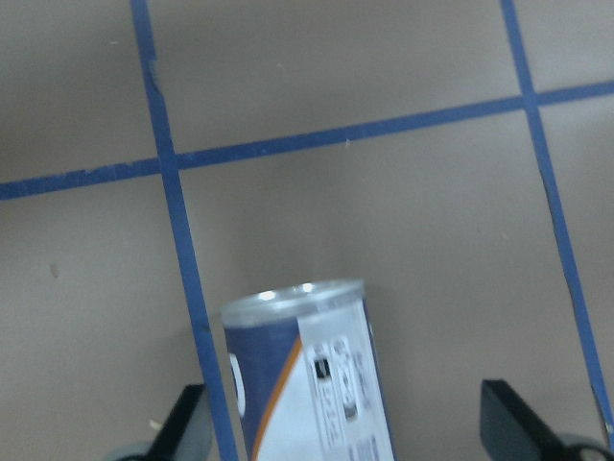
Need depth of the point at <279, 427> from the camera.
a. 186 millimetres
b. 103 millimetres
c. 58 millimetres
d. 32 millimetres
a
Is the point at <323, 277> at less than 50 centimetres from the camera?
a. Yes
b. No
a
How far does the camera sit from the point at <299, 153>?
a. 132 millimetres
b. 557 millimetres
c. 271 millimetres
c
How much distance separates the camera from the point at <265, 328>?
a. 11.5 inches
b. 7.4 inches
b
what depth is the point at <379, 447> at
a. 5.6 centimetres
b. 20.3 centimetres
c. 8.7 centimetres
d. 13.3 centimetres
b
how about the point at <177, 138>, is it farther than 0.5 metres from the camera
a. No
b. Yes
a
